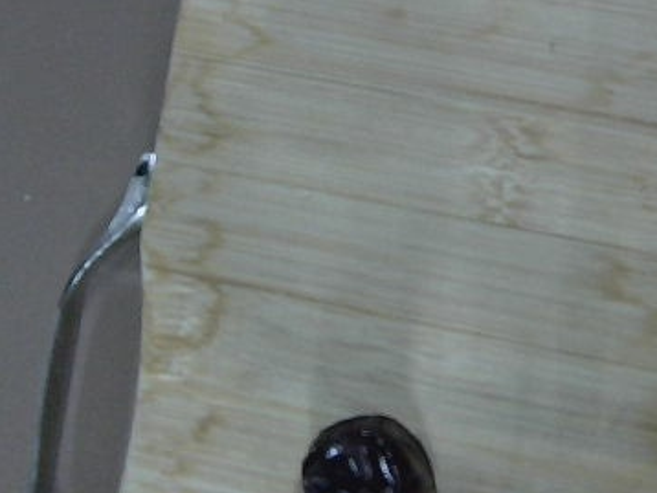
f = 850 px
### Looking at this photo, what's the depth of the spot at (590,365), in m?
~0.169 metres

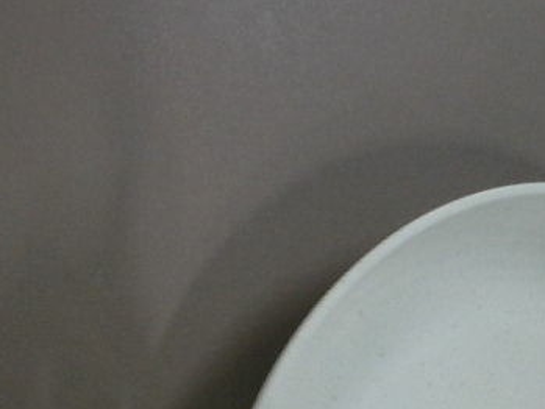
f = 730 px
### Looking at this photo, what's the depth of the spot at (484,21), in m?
~0.230 metres

